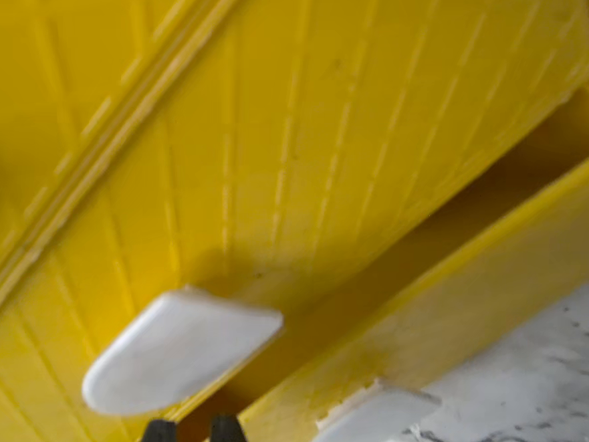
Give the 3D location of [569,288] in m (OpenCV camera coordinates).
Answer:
(0.076, 0.017, 0.154)

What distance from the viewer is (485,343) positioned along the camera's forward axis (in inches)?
6.31

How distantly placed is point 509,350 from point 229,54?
146mm

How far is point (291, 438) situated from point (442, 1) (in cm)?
12.4

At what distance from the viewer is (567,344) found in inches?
6.24

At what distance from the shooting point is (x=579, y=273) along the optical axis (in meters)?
0.149

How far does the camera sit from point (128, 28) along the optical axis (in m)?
0.042

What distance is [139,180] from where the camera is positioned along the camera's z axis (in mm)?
57

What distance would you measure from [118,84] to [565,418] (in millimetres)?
158

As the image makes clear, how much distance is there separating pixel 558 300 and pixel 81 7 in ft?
0.522

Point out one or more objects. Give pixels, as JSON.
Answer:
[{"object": "bottom drawer", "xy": [536, 231]}]

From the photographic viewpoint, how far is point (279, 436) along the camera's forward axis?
0.463 feet

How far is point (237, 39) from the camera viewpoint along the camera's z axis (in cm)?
4.9

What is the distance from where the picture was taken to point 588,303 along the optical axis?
0.158 meters

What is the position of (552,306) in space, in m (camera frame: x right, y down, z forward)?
(0.075, 0.023, 0.162)
